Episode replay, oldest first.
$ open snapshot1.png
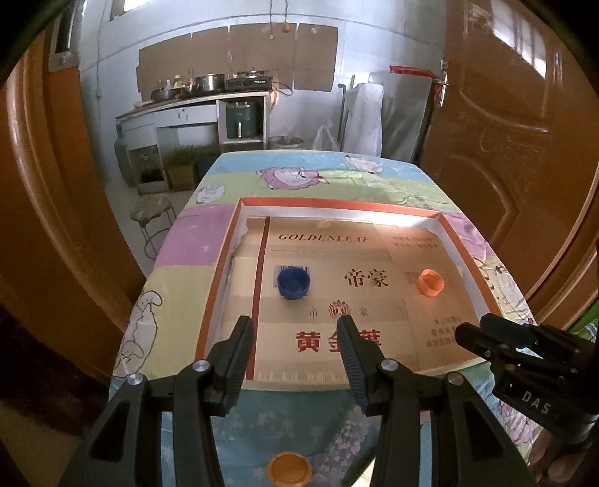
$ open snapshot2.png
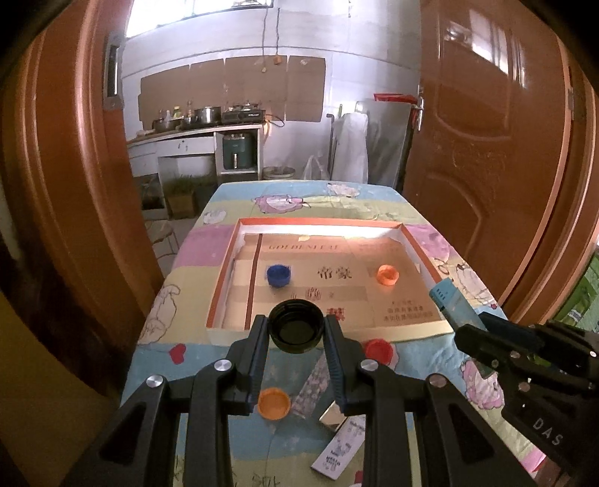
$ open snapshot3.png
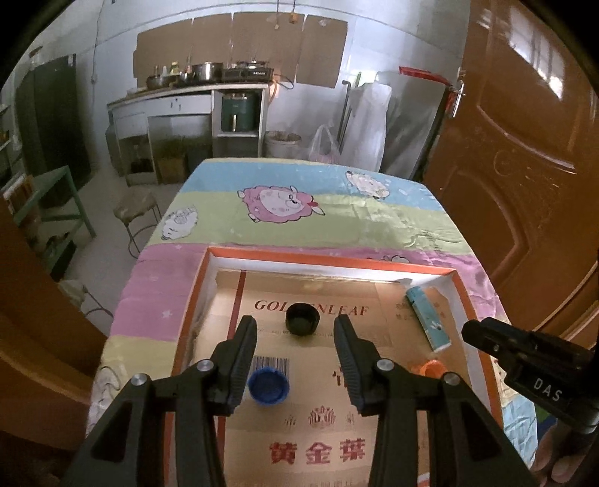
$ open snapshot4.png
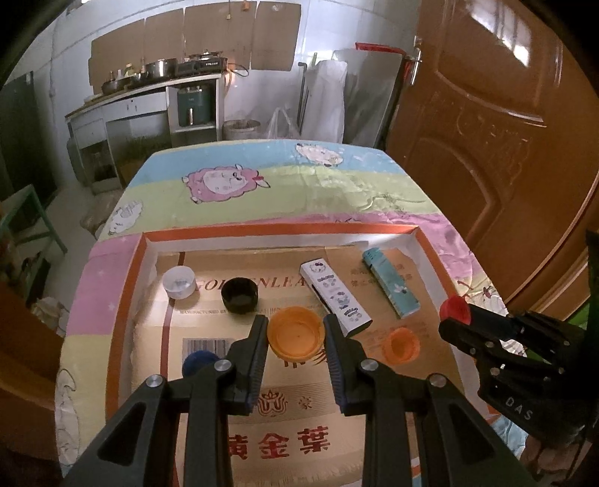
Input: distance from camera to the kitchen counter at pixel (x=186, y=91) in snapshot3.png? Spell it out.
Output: One hundred one centimetres
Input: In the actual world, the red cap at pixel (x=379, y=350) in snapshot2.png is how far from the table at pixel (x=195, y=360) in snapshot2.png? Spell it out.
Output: Nineteen centimetres
